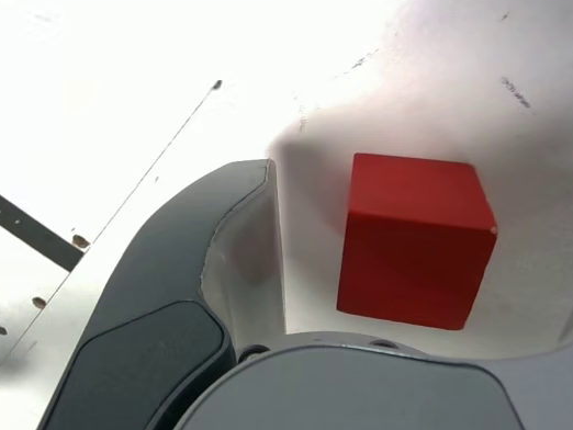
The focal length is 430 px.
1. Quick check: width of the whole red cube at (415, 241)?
4.0 cm
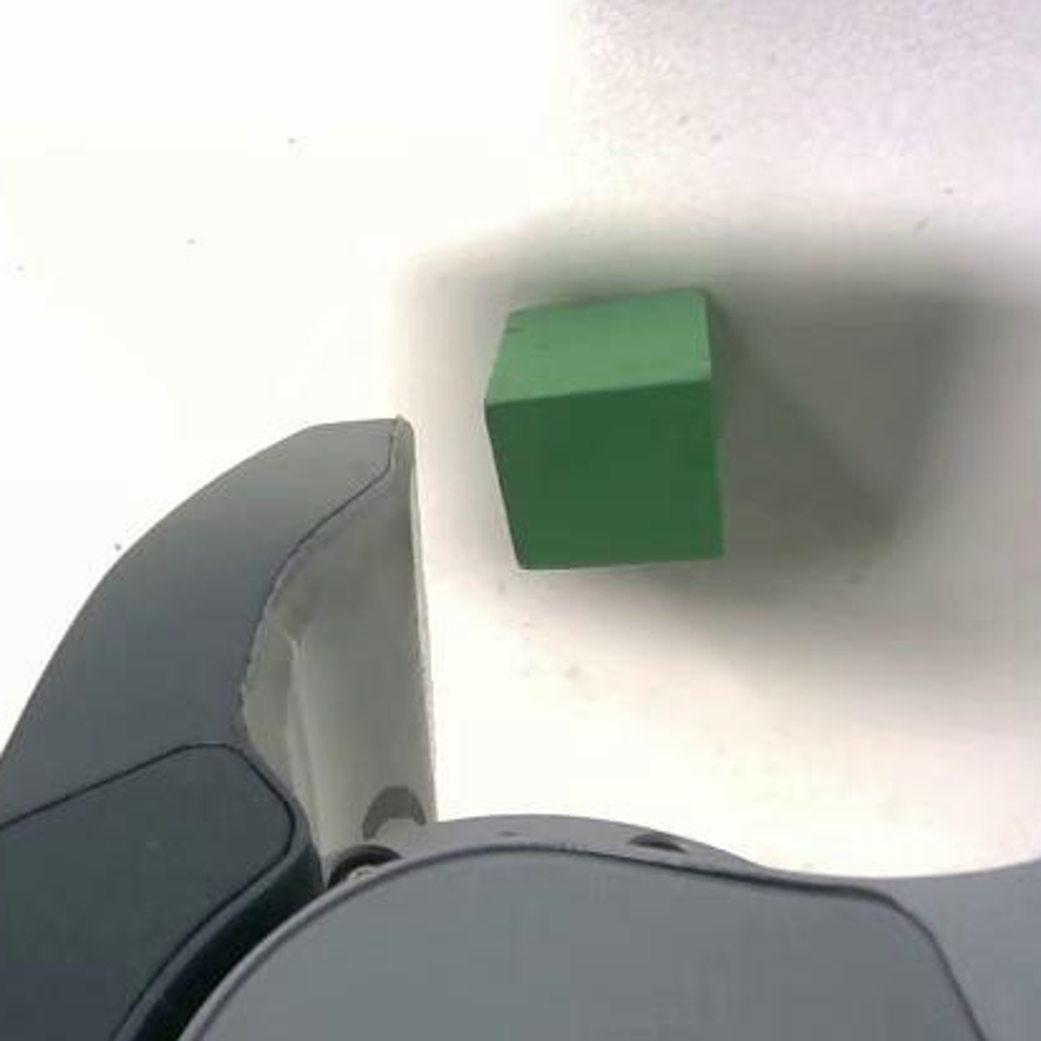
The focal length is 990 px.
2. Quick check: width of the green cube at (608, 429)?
4.0 cm
